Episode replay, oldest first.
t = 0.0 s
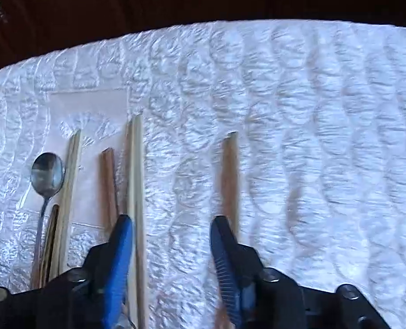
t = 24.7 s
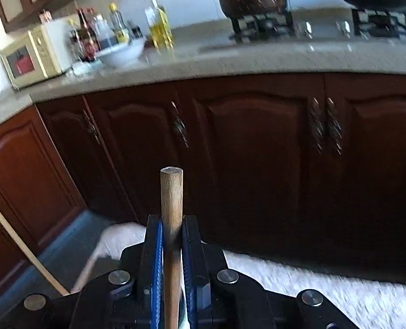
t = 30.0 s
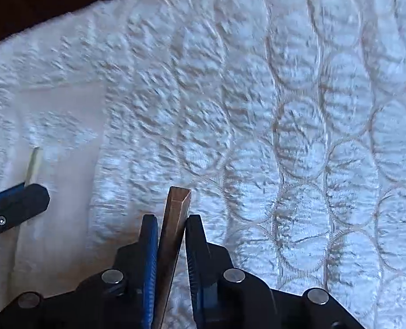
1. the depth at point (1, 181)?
18.1 cm.
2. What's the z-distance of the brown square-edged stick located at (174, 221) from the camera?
11.6 cm.
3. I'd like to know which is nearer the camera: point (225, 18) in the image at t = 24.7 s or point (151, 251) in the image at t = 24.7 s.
Point (151, 251) in the image at t = 24.7 s.
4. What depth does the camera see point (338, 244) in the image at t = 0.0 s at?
16.4 cm.
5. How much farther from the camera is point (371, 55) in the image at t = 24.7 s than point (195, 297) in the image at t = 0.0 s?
29.6 cm.
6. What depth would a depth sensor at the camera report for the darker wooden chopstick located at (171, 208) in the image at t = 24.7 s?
10.9 cm.
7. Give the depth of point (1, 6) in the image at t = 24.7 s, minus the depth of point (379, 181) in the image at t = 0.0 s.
96.0 cm.
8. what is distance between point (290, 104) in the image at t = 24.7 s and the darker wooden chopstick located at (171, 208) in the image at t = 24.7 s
58.8 cm.
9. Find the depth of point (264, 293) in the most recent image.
7.3 cm.
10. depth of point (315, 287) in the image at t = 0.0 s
15.0 cm.
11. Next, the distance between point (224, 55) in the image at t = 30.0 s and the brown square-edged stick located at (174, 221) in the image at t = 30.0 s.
9.3 cm.
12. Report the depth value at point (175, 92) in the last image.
15.4 cm.
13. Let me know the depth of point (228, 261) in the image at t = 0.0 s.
9.3 cm.
